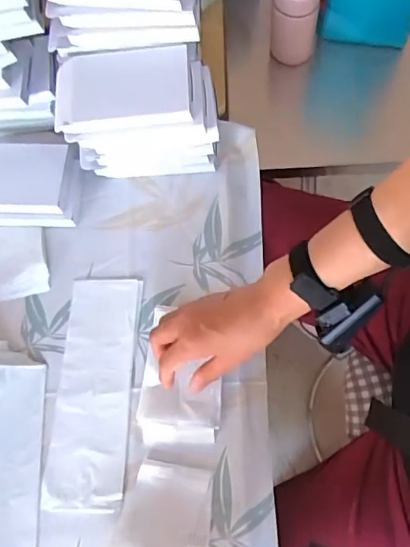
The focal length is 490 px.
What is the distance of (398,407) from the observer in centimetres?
43.7

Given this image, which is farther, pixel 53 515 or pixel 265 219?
pixel 265 219

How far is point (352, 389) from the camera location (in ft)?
1.992

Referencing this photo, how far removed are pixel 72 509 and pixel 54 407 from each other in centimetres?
10.9

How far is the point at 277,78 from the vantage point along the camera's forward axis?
80.2cm

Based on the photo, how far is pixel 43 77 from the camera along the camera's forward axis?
657 mm

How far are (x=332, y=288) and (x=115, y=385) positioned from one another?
11.13 inches

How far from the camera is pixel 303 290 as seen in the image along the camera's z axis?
421 mm

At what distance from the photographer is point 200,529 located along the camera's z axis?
512mm

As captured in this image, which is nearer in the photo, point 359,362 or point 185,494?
point 185,494

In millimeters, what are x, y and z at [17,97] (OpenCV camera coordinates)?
(-227, -216, 629)

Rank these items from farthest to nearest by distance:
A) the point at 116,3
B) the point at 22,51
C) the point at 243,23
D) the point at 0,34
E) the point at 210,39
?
the point at 243,23
the point at 210,39
the point at 22,51
the point at 0,34
the point at 116,3

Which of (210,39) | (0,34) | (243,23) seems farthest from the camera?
(243,23)

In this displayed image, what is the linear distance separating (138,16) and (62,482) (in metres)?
0.499

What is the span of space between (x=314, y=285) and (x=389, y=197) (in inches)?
3.85

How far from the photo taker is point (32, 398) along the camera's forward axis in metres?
0.572

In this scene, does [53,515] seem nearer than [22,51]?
Yes

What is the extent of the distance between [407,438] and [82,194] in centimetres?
47.1

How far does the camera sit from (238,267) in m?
0.600

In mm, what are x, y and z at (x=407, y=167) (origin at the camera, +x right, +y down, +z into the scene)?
(157, -82, 366)

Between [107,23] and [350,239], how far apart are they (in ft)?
1.156

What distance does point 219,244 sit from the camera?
0.610 metres

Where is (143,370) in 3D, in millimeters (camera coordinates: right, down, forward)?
(-68, 111, 574)
